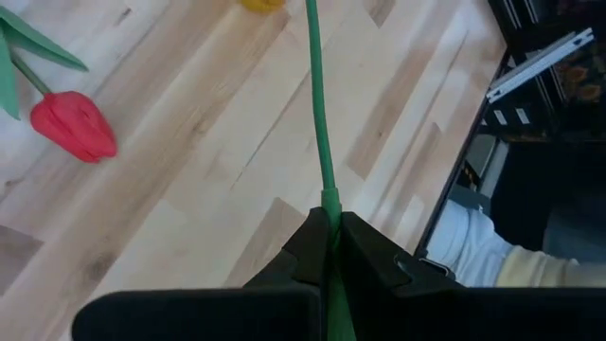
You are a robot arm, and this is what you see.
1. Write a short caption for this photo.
A black gripper holds a green stem above a light wooden surface with a flower lying nearby.
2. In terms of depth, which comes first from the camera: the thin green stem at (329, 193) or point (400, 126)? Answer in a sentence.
Of the thin green stem at (329, 193) and point (400, 126), the one in front from the camera's view is the thin green stem at (329, 193).
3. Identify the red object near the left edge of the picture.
It is a red tulip flower.
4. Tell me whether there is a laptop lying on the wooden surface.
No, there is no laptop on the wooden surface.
